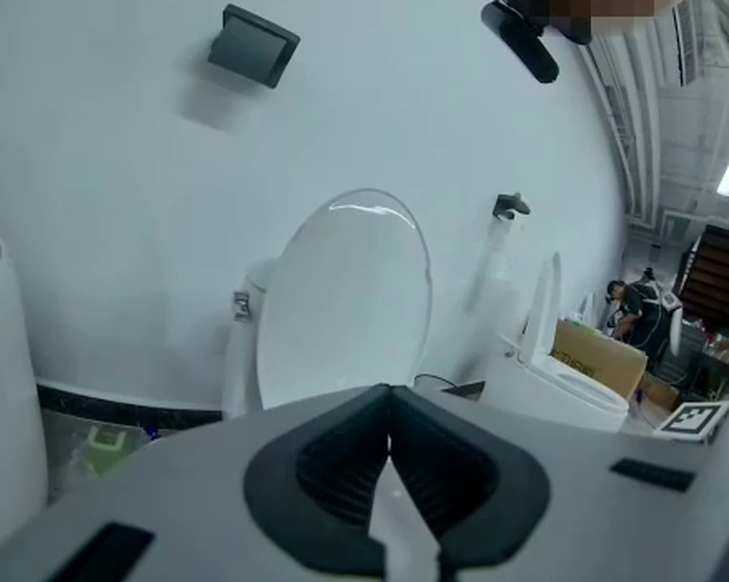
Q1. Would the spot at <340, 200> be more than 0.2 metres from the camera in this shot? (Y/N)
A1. Y.

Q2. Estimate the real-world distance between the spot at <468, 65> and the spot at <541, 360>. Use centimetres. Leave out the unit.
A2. 129.3

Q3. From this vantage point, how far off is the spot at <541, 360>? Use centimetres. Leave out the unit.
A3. 100.8

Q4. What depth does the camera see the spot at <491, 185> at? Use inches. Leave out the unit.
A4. 36.3

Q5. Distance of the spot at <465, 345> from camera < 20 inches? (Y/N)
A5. N.

